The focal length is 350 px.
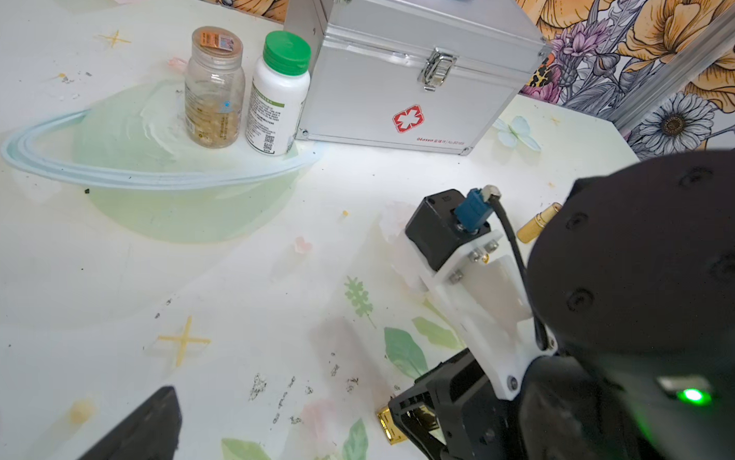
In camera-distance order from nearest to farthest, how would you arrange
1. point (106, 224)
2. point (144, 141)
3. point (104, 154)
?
point (106, 224)
point (104, 154)
point (144, 141)

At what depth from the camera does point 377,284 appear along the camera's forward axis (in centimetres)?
33.4

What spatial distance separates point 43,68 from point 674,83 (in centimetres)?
104.3

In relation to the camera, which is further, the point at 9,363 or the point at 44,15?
the point at 44,15

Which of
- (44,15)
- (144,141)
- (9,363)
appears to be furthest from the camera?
(44,15)

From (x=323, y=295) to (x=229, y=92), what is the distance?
0.613 ft

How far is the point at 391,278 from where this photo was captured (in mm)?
344

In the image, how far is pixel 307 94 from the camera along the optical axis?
344 mm

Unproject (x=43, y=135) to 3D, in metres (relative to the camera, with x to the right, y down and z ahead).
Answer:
(-0.276, -0.075, 0.285)

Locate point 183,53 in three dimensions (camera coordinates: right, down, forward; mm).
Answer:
(-218, -196, 397)

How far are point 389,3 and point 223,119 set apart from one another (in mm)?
176

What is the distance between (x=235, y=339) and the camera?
0.26 metres

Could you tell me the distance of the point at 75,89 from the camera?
1.050 ft

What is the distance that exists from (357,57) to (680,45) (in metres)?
0.76

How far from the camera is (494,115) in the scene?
0.44 metres

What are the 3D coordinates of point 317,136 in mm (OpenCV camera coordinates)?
(-58, -101, 393)

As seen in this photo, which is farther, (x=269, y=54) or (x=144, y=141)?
(x=144, y=141)

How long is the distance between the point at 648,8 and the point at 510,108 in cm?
28.6

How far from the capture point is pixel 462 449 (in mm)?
156

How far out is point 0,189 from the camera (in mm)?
251

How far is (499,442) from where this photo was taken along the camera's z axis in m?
0.16

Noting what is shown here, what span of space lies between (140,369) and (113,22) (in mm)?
375
